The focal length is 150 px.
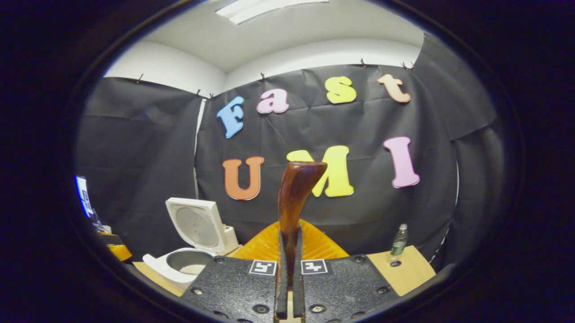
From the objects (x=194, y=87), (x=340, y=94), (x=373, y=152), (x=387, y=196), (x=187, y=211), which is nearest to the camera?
(x=187, y=211)

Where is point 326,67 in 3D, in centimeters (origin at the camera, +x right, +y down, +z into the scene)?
(30.6, -89.8, 87.1)

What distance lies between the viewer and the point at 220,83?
1472 mm

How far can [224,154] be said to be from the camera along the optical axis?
0.880 m

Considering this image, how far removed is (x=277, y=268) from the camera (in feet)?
0.198

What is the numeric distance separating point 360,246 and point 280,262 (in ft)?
2.518

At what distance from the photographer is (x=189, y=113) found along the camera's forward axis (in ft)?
2.891

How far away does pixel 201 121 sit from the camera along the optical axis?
966mm

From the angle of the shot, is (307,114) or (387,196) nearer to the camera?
(387,196)

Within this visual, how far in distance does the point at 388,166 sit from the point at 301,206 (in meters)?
0.719

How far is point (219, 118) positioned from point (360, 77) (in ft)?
3.663

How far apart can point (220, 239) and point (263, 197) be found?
43.7 centimetres

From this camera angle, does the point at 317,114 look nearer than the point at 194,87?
Yes

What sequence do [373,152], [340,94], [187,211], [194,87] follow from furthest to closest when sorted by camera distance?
[194,87]
[340,94]
[373,152]
[187,211]

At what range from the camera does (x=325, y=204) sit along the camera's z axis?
2.285ft

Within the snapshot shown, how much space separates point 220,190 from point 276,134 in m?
0.534

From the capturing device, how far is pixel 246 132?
88.7 cm

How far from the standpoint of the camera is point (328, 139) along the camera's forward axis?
77.1cm

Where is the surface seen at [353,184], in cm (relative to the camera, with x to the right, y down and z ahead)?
(33.0, 11.7, 67.0)

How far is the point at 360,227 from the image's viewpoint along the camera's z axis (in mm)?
600

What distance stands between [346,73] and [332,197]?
998mm

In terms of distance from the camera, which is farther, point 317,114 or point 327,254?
point 317,114

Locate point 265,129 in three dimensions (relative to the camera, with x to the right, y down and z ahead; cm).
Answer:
(-14.5, -24.8, 87.3)
